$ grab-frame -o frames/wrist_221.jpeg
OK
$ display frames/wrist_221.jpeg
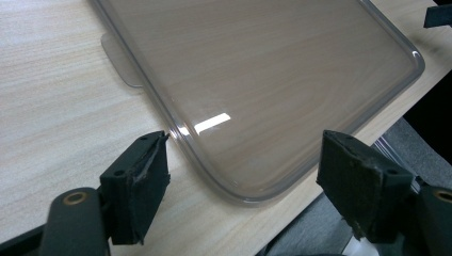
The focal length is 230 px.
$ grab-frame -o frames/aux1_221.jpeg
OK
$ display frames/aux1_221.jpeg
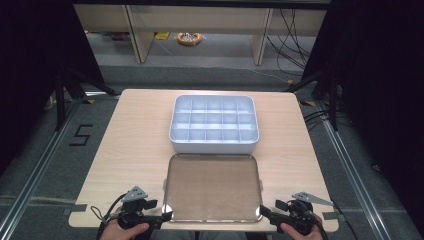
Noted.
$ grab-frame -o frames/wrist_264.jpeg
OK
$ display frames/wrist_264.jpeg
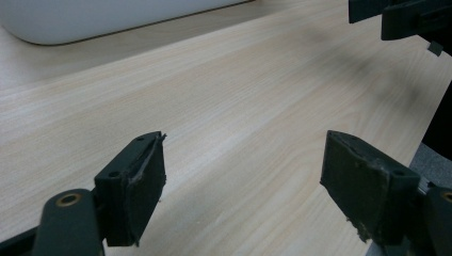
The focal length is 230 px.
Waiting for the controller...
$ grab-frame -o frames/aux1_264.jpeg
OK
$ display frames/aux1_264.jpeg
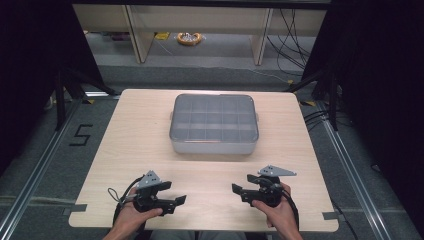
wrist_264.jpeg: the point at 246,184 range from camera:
158 millimetres
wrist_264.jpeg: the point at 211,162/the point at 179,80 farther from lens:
the point at 179,80
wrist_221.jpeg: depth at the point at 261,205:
134 millimetres
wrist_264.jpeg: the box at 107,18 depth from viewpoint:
184 millimetres
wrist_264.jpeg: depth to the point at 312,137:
202 millimetres
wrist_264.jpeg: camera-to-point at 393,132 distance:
239 millimetres
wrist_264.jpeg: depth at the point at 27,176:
125 millimetres
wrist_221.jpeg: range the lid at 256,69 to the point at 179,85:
65 millimetres
